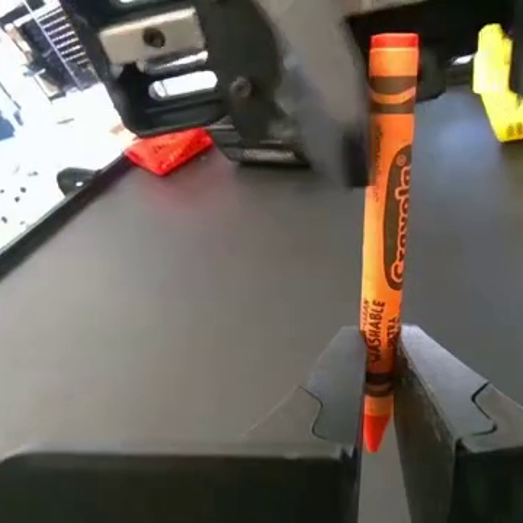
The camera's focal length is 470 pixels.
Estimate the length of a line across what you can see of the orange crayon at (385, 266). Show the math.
True size ≈ 7.5 cm
Edge pixels: (379, 447), (394, 34)
Size in pixels = √((394 − 379)² + (447 − 34)²) = 413 px
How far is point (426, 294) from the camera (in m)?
0.29
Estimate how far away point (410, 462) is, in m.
0.07
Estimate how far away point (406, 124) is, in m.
0.08
